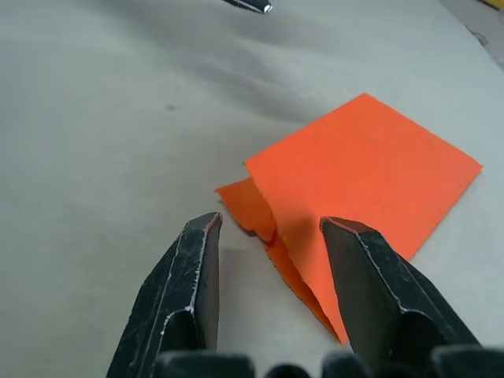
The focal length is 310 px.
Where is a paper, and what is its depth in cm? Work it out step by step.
Position in the image: (363, 164)
Edge pixels: (275, 144), (413, 254)
Span in pixels = sqrt((413 - 275)^2 + (254 - 144)^2) = 176 px
True span: about 7.3 cm
Depth = focal length * true span / span in pixels = 310 * 7.3 / 176 = 12.9 cm
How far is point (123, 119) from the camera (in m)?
0.14
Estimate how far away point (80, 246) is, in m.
0.11
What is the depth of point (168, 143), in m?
0.14
